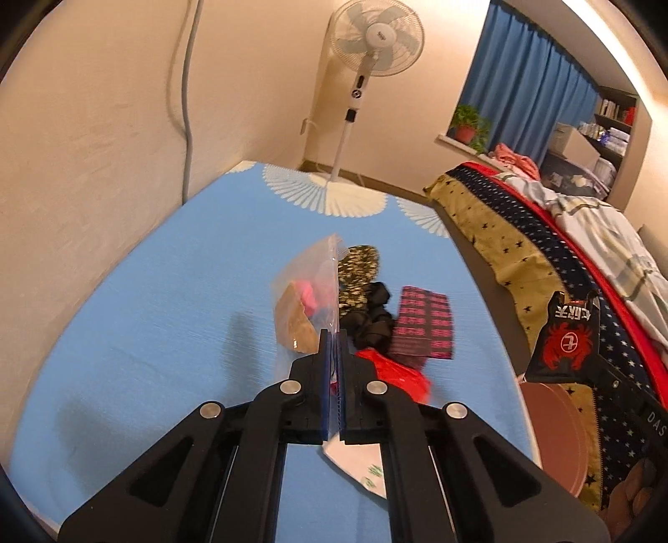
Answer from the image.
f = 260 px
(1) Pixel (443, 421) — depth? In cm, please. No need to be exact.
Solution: approx. 6 cm
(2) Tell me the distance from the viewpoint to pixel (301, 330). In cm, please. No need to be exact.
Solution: approx. 13 cm
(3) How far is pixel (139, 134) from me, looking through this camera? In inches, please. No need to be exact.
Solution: approx. 7 in
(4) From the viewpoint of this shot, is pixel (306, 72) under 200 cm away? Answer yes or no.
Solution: yes
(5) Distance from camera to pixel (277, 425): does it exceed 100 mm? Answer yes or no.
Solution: no
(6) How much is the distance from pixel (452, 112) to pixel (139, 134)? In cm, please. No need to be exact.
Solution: approx. 159 cm
